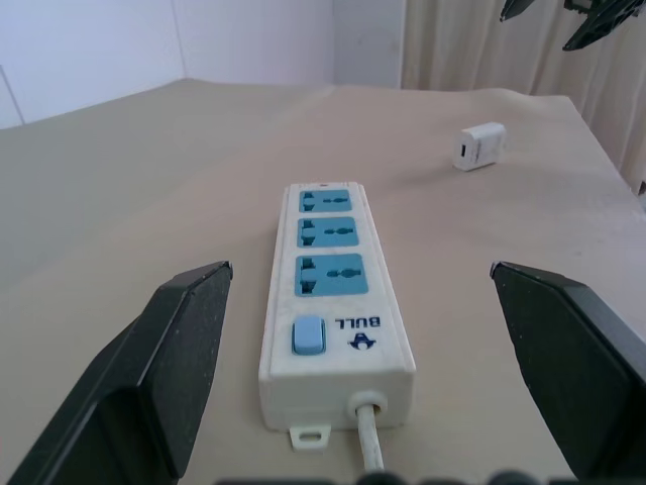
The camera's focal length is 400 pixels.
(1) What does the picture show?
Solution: It shows a gripper's view of a white power strip lying on a beige surface, with a small white block farther back.
(2) How far from the camera would you say the blue switch at x=306, y=334 is, in cm? Round it.
Solution: 15 cm.
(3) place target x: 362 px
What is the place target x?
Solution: 362 px
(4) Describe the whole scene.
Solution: A white power strip with blue socket panels and a blue switch lies on a beige surface, between two dark gripper jaws. A small white block that looks like a charger sits farther back on the right. Behind the surface are a pale wall and a light curtain.
(5) Where along the depth axis is the point at x=604, y=327, counting from the camera, in cm? Round it.
Solution: 7 cm.
(6) Where along the depth axis is the point at x=581, y=202, counting from the camera, in cm? Round it.
Solution: 32 cm.
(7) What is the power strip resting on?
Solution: The power strip is on a beige surface.
